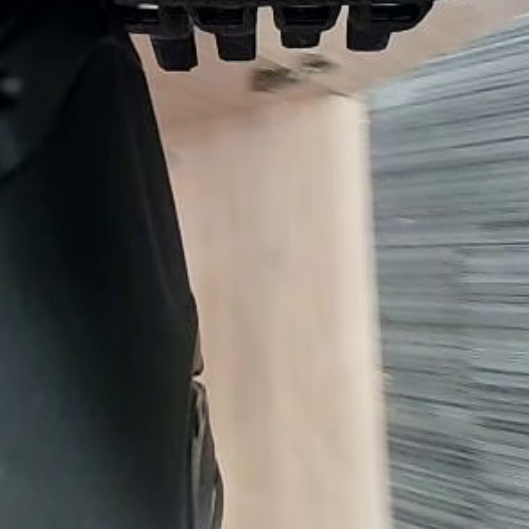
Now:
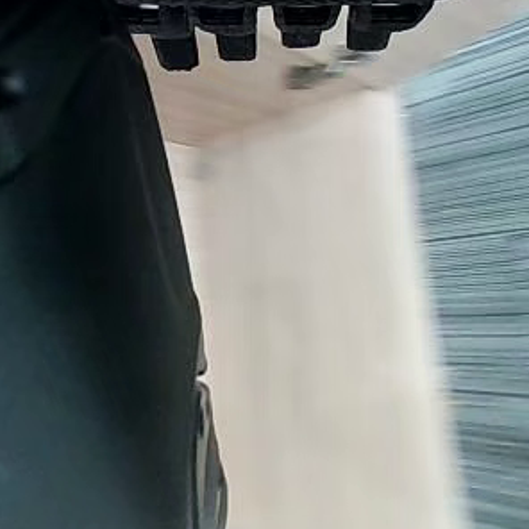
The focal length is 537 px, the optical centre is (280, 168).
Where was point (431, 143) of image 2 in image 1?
[389, 152]
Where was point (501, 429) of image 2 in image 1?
[433, 434]
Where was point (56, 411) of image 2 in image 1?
on the gripper
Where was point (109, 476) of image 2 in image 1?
on the gripper
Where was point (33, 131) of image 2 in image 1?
on the gripper
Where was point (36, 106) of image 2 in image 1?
on the gripper
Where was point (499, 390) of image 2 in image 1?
[434, 397]
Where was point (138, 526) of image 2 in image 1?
on the gripper
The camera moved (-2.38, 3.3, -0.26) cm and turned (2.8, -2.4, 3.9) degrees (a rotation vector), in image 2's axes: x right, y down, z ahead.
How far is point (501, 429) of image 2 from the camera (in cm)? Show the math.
Same point in image 1: (433, 434)
Lens distortion: small
Corrected for the turn = (433, 434) rotated by (-2.8, 2.4, -3.9) degrees = (481, 459)
Disparity in y = 459 - 429 = 30 px
Pixels from centre = 459 - 168 = 291 px
Depth = (focal length * move down - pixels from centre * move ahead) / disparity = (537 * 3.3 - 291 * (-0.26)) / 30 = (1772.1 - (-75.66)) / 30 = 1847.76 / 30 = 61.6 cm
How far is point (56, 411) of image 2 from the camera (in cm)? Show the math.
Same point in image 1: it moves with the camera, so can't triangulate
Estimated depth ≈ 5.8 cm
